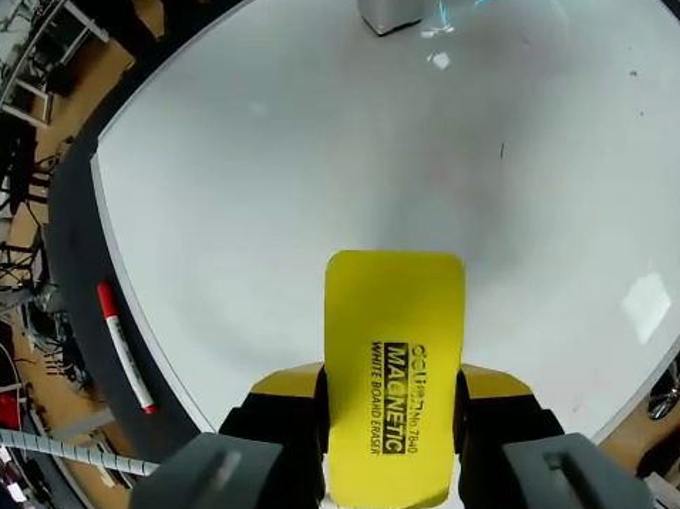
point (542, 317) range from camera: 174mm
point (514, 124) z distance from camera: 183mm
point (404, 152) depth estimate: 199mm
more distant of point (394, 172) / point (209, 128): Point (209, 128)
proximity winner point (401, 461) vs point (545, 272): Point (401, 461)
